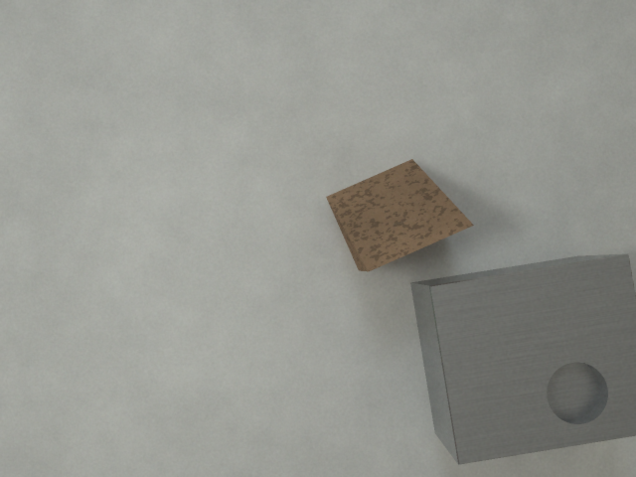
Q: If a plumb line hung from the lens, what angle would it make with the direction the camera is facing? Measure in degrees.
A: 2
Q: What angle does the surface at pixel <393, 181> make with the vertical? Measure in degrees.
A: 32
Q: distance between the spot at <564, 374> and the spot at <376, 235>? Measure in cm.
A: 10.3
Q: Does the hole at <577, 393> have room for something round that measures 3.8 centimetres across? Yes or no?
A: No.
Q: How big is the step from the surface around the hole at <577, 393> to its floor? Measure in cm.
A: 0.9
